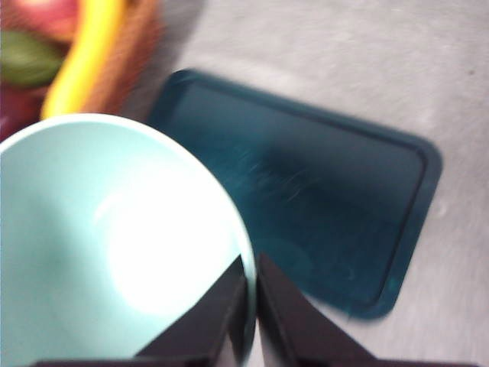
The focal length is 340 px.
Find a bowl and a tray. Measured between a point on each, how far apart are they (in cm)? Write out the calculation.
Bowl: pixel (100, 244), depth ≈ 16.6 cm
Tray: pixel (306, 191), depth ≈ 30.1 cm
Offset in the image plane ≈ 12.3 cm
Depth offset = 30.1 − 16.6 = 13.5 cm
Distance = √(offset in the image plane² + depth offset²) = √(12.3² + 13.5²) = 18.3 cm
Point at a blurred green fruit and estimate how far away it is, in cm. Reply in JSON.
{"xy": [27, 56], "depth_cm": 33.0}
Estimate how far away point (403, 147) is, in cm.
29.3
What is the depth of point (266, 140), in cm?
32.0
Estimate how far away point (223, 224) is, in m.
0.139
